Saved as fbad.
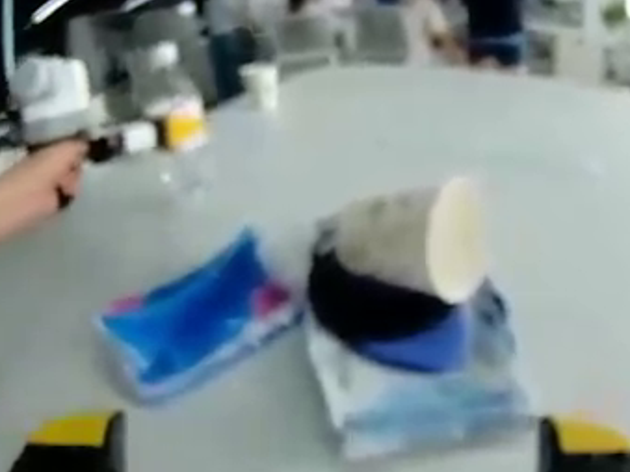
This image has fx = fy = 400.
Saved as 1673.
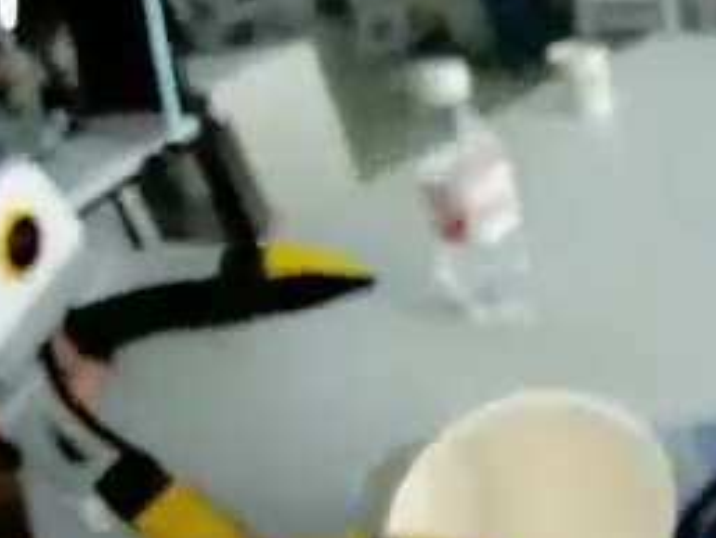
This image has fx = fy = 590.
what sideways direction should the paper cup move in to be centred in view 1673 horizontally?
Left.
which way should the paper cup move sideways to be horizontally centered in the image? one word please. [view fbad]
Left.
